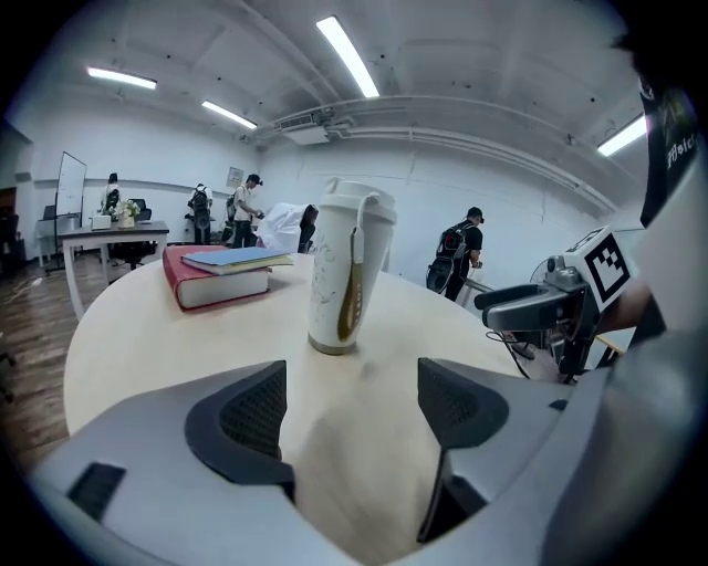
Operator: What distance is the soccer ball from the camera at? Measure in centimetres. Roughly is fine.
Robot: No soccer ball visible.
